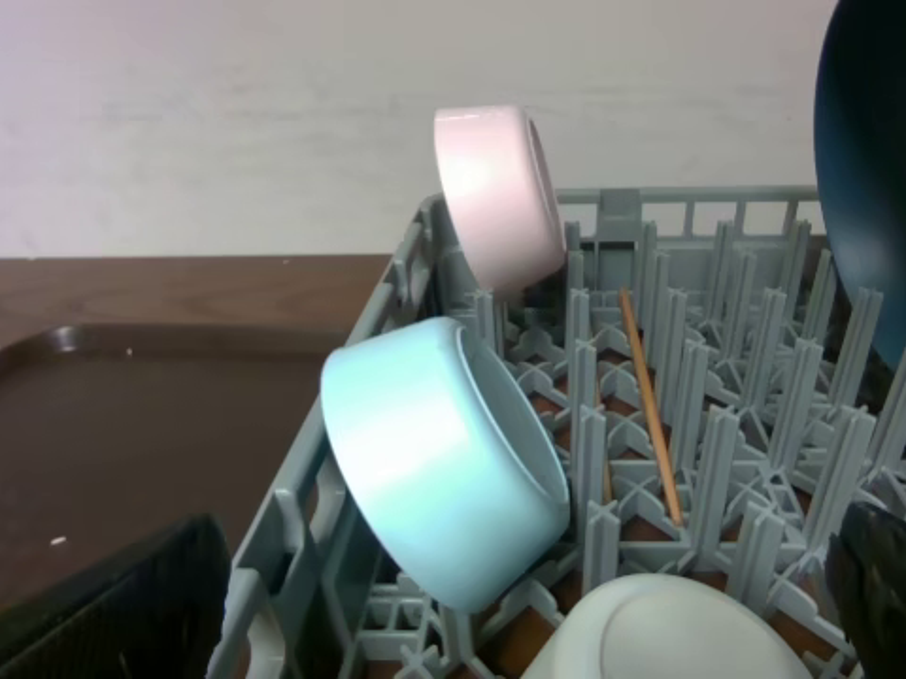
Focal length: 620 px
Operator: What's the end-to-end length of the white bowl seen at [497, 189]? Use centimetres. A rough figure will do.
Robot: 10 centimetres
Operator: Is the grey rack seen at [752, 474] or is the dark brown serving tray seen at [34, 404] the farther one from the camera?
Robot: The dark brown serving tray
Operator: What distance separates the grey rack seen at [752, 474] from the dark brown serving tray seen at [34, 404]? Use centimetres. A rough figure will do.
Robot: 46 centimetres
